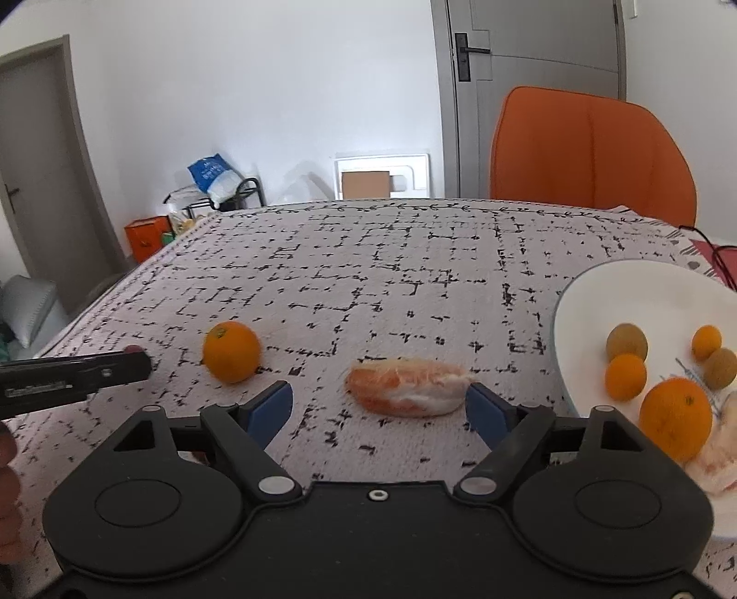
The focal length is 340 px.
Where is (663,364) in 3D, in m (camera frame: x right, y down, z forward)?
(0.177, 0.037, 0.158)

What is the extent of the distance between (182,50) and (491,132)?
172.8 cm

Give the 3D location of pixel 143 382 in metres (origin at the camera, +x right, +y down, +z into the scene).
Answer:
(-0.169, 0.056, 0.201)

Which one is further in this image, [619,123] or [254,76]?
[254,76]

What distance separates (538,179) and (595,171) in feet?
0.516

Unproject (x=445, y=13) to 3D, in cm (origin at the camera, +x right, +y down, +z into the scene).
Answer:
(27.9, -122.2, 103.9)

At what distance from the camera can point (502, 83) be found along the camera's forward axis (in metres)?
1.179

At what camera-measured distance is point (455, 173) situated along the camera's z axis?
1478 mm

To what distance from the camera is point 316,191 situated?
1.560 meters

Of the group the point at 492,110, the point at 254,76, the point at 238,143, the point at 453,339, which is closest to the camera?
the point at 453,339

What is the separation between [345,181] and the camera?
1.581m

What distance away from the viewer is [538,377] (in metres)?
0.175

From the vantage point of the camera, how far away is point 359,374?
0.176 m

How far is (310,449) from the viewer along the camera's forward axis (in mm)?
157

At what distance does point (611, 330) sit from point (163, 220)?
231.3 centimetres

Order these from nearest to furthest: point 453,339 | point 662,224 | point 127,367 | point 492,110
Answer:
point 127,367 < point 453,339 < point 662,224 < point 492,110

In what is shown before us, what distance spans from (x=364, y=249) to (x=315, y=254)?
1.86 inches

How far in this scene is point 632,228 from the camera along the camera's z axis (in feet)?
0.997

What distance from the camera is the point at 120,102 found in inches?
59.15

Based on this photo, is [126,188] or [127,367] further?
[126,188]

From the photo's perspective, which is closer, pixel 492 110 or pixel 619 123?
pixel 619 123

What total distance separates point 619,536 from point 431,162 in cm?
161.6

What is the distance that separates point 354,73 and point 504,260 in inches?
57.43
